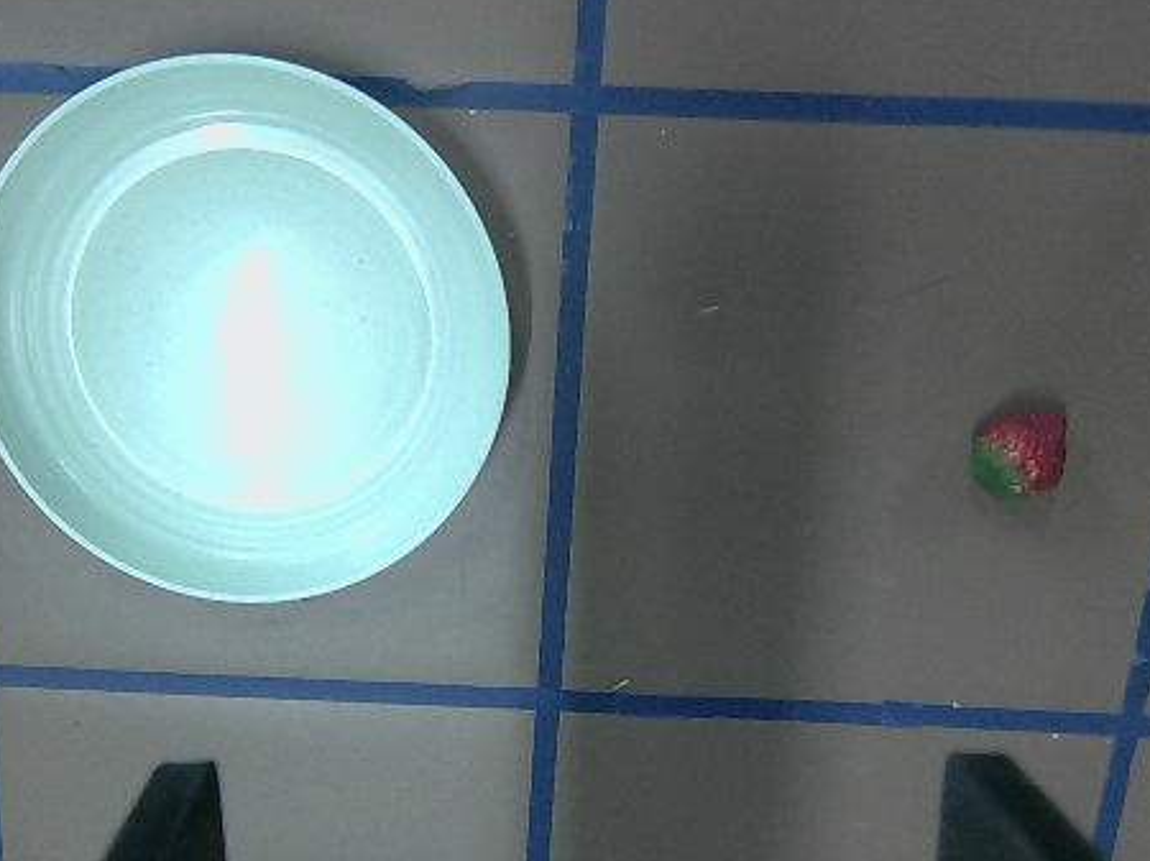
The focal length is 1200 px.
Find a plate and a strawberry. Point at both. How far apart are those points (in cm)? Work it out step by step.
Plate: at (236, 341), depth ≈ 44.6 cm
Strawberry: at (1020, 450), depth ≈ 43.0 cm
Difference in the image plane ≈ 28.9 cm
Depth difference = 44.6 - 43.0 = 1.6 cm
Straight-line distance = √(difference in the image plane² + depth difference²) = √(28.9² + 1.6²) = 28.9 cm
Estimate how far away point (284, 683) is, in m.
0.493
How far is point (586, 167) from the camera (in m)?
0.430
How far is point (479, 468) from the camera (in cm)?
44.1
